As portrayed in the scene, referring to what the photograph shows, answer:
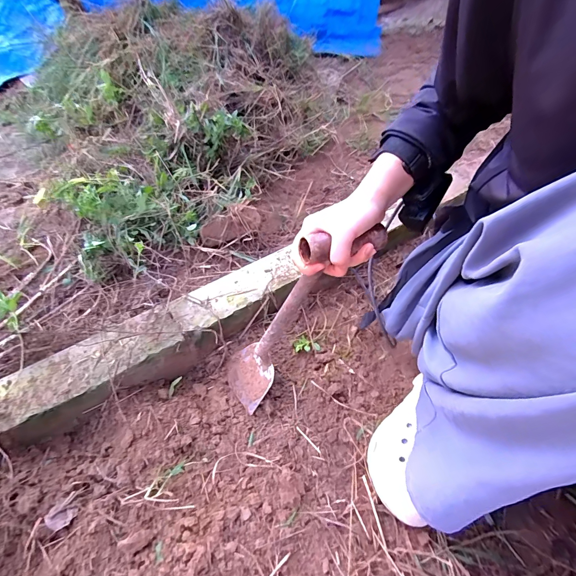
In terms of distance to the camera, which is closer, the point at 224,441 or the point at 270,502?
the point at 270,502

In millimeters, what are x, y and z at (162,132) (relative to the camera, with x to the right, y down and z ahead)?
(-282, -349, 765)

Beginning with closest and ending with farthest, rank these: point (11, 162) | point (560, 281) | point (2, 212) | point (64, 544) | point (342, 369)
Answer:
point (560, 281) < point (64, 544) < point (342, 369) < point (2, 212) < point (11, 162)

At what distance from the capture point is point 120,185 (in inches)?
25.21

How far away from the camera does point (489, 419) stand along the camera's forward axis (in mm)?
195

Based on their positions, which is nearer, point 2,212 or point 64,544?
point 64,544

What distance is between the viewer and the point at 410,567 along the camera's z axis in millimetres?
356

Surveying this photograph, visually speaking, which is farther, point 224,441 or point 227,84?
point 227,84

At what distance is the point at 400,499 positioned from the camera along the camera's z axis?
0.384 meters

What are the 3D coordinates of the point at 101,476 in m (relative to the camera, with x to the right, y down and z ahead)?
(-0.226, 0.229, 0.404)

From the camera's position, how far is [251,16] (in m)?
1.010

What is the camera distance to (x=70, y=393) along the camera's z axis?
428 mm

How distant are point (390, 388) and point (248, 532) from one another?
26.8 cm

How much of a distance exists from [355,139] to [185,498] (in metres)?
0.989

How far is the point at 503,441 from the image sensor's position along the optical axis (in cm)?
18.7

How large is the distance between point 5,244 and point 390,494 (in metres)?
0.897

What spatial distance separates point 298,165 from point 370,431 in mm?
707

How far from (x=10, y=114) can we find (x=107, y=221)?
92.6 centimetres

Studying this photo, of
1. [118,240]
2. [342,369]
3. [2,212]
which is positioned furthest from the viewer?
[2,212]

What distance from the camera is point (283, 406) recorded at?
483 millimetres

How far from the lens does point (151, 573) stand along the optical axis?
35.0 centimetres

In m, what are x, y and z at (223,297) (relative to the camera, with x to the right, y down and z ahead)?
(-0.104, 0.015, 0.544)

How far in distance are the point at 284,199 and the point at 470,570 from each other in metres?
0.741
